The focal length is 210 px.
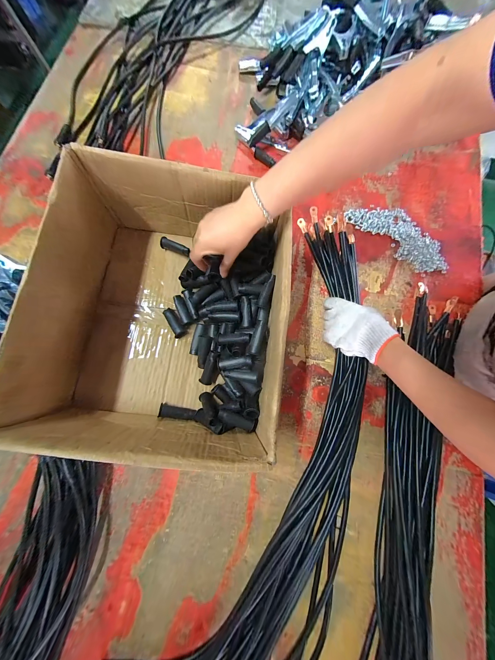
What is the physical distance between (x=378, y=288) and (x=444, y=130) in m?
0.299

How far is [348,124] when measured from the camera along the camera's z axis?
22.9cm

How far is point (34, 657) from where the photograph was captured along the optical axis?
0.317 metres

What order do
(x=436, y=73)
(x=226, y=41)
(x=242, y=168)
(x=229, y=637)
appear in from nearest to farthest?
1. (x=436, y=73)
2. (x=229, y=637)
3. (x=242, y=168)
4. (x=226, y=41)

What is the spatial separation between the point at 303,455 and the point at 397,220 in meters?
0.562

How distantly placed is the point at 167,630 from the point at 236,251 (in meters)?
0.627

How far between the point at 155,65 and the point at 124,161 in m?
0.640

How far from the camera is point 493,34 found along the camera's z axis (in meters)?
0.158

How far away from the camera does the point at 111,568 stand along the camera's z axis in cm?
37.1

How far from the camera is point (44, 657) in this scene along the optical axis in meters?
0.323

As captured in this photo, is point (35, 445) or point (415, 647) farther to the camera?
point (415, 647)

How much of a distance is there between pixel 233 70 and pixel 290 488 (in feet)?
3.579

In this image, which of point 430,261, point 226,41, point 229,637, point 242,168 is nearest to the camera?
point 229,637

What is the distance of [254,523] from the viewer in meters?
0.376

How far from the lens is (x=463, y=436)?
0.236 meters

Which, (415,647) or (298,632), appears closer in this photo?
(415,647)

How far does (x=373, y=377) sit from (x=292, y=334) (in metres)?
0.184

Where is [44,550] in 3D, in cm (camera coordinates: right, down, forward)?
(-33.5, 36.4, 35.0)

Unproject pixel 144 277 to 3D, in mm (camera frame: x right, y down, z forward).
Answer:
(-208, -107, 431)

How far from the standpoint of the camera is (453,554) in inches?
14.50

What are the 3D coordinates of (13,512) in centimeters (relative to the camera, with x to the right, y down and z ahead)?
(-43.1, 33.8, 39.1)

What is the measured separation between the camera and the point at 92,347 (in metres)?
0.381
